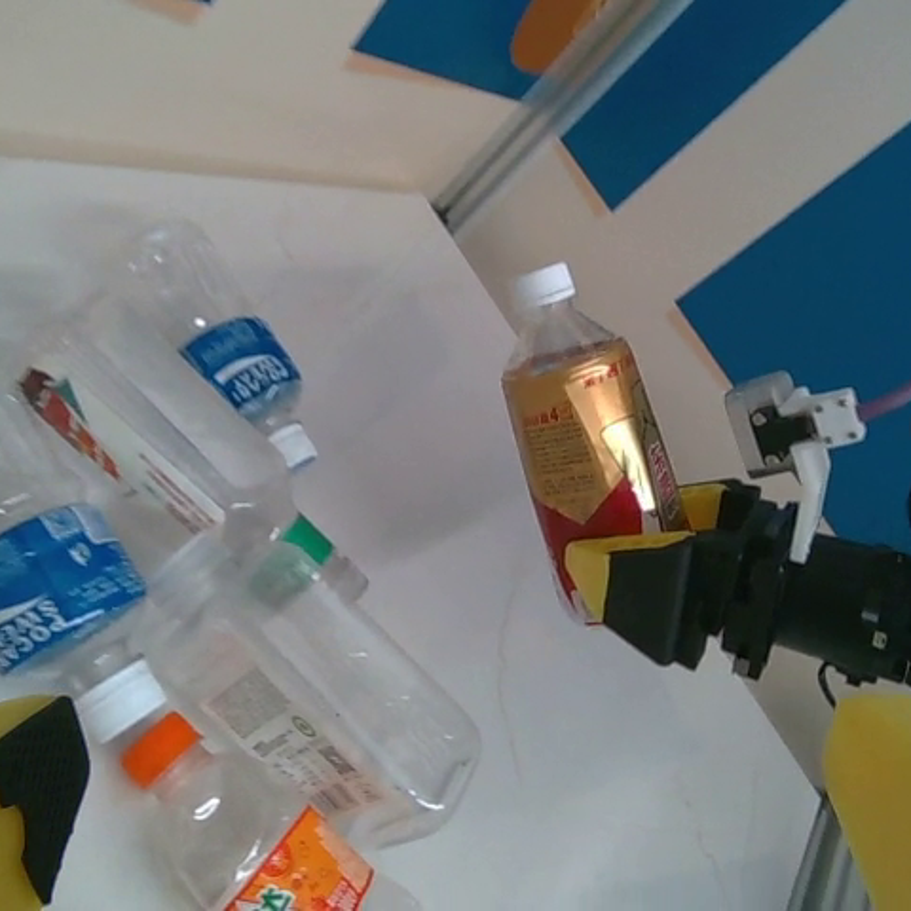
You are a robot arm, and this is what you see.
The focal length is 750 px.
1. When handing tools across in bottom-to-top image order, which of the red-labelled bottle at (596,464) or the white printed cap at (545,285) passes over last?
the white printed cap
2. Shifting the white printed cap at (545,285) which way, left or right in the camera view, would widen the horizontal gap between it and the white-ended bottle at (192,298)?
right
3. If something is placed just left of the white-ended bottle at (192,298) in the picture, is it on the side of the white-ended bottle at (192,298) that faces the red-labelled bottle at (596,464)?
no
